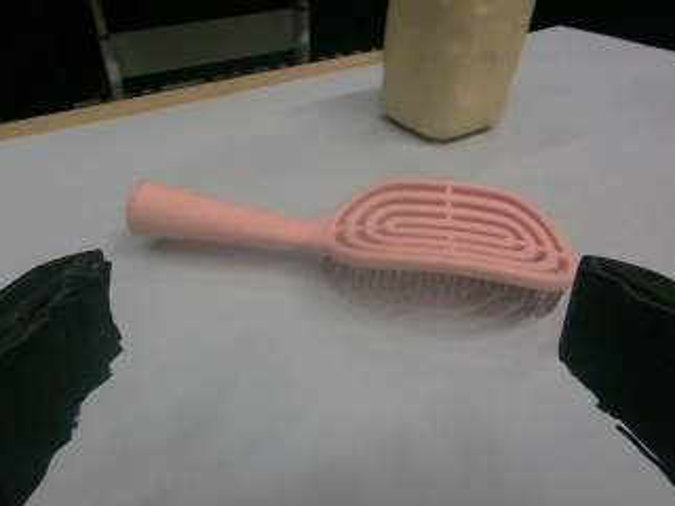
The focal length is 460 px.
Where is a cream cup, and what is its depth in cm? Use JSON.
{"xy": [456, 66], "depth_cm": 31.7}
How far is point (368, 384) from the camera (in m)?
0.190
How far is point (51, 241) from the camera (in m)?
0.270
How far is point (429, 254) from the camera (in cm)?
19.8
